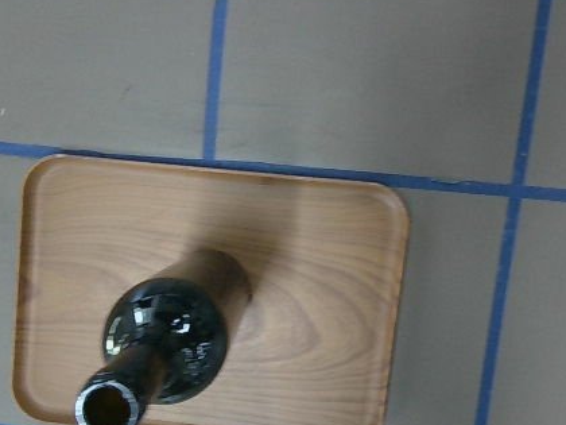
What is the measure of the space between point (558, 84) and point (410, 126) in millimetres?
117

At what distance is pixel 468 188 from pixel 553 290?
0.353 feet

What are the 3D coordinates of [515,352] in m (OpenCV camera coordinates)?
(0.189, 0.114, 0.504)

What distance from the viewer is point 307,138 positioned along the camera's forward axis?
19.69 inches

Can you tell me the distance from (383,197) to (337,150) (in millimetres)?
52

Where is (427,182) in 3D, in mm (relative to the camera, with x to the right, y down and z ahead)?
(115, -23, 497)

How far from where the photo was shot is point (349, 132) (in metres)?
0.498

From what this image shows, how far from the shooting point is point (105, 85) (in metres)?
0.505

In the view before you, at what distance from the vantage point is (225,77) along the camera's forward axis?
500mm

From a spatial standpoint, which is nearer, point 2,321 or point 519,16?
point 519,16

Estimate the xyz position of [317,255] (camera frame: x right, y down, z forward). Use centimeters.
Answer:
(2.8, 3.5, 50.5)

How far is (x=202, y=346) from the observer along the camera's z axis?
1.161ft

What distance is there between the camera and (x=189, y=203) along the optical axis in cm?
50.7

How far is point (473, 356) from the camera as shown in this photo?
0.506 metres

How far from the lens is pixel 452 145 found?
1.624 feet

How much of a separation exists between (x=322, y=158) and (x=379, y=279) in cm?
10.8

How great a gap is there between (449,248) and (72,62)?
0.338m

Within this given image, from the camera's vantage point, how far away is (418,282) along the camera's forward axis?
50.3 centimetres

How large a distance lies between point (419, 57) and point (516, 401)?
288 mm
